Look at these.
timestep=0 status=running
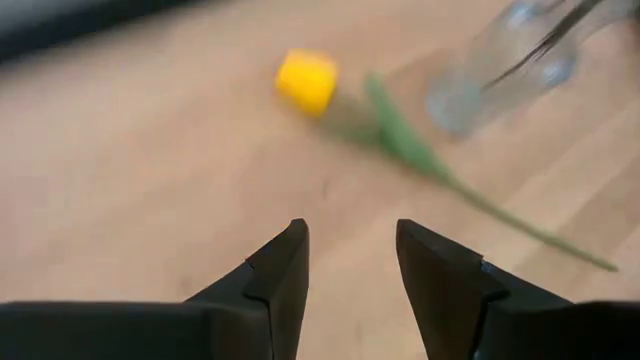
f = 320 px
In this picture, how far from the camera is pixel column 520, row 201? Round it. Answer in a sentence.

Relative to the camera, pixel column 520, row 201 sits at a depth of 0.27 meters.

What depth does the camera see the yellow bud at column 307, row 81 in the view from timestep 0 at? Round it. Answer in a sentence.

The distance from the camera to the yellow bud at column 307, row 81 in the view from timestep 0 is 0.22 meters.

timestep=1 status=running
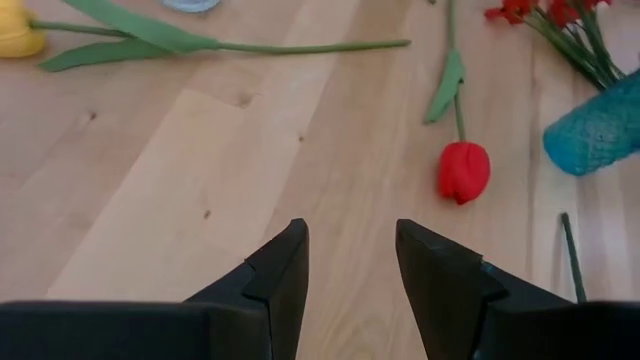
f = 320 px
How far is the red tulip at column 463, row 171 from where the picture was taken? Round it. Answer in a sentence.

The red tulip at column 463, row 171 is at a depth of 0.23 meters.

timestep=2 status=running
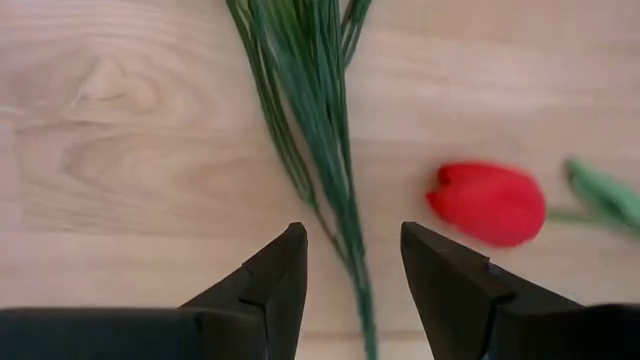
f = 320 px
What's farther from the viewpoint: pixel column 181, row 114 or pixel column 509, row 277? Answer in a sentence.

Checking pixel column 181, row 114 against pixel column 509, row 277, the farther from the camera turns out to be pixel column 181, row 114.

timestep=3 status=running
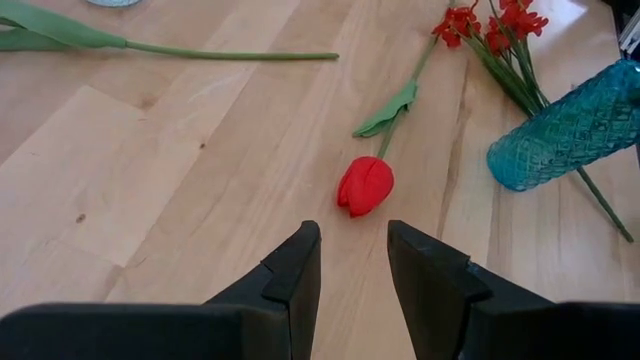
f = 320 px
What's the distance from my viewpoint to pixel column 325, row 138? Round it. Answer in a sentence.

The estimated depth of pixel column 325, row 138 from the camera is 0.27 meters.

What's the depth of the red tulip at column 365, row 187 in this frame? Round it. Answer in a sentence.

Relative to the camera, the red tulip at column 365, row 187 sits at a depth of 0.22 meters.

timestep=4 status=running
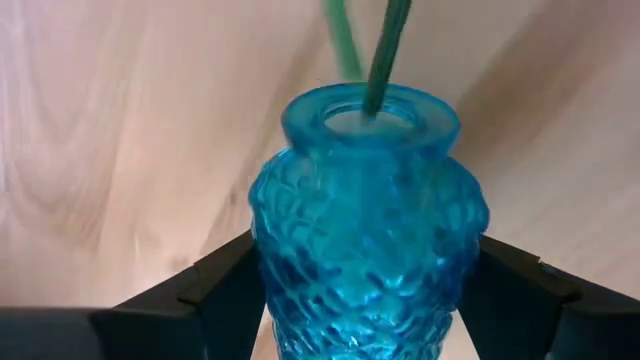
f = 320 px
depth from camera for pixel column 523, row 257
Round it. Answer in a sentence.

In camera coordinates, pixel column 523, row 257 has a depth of 0.08 meters.

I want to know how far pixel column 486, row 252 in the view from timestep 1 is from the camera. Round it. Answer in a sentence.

The z-distance from the camera to pixel column 486, row 252 in the view from timestep 1 is 0.24 meters.

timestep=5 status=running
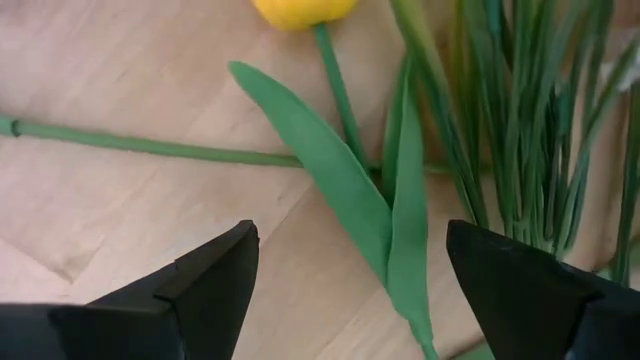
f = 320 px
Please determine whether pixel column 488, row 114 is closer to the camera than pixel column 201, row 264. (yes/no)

no

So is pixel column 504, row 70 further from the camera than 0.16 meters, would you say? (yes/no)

no

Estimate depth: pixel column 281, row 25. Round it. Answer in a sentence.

Pixel column 281, row 25 sits 0.10 meters from the camera.

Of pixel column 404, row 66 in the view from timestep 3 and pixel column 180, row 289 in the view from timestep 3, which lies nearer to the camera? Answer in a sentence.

Of pixel column 404, row 66 in the view from timestep 3 and pixel column 180, row 289 in the view from timestep 3, the lower depth value goes to pixel column 180, row 289 in the view from timestep 3.

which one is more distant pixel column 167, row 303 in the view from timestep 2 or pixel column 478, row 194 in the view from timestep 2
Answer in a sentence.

Of pixel column 167, row 303 in the view from timestep 2 and pixel column 478, row 194 in the view from timestep 2, the camera is farther from pixel column 167, row 303 in the view from timestep 2.

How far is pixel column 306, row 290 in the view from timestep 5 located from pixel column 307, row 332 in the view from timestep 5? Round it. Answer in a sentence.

The actual distance between pixel column 306, row 290 in the view from timestep 5 and pixel column 307, row 332 in the view from timestep 5 is close to 0.02 meters.

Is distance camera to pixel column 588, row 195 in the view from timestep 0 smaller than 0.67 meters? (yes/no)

yes

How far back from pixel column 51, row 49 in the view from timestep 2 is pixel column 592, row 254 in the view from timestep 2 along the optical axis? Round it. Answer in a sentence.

Behind pixel column 51, row 49 in the view from timestep 2, at a greater camera distance, sits pixel column 592, row 254 in the view from timestep 2, by 0.04 meters.

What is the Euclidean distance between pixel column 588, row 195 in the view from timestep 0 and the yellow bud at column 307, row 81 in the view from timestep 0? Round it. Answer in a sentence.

Going straight from pixel column 588, row 195 in the view from timestep 0 to the yellow bud at column 307, row 81 in the view from timestep 0 covers 0.27 meters.

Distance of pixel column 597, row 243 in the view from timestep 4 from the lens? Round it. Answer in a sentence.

The depth of pixel column 597, row 243 in the view from timestep 4 is 0.11 meters.

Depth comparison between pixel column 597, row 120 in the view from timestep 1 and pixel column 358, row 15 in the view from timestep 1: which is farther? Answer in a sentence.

Looking at pixel column 597, row 120 in the view from timestep 1 and pixel column 358, row 15 in the view from timestep 1, the one further back is pixel column 358, row 15 in the view from timestep 1.

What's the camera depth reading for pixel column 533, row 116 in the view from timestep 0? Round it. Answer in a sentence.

Pixel column 533, row 116 in the view from timestep 0 appears at a camera distance of 0.29 meters.

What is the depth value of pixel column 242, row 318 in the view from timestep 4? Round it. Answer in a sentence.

The z-distance from the camera to pixel column 242, row 318 in the view from timestep 4 is 0.08 meters.

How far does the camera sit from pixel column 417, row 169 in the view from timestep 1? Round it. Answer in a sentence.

Judging by eye, pixel column 417, row 169 in the view from timestep 1 is 0.25 meters from the camera.

